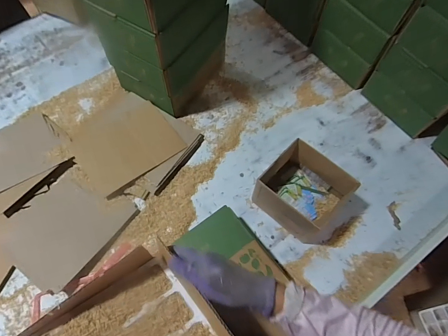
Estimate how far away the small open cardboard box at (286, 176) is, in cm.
67.0
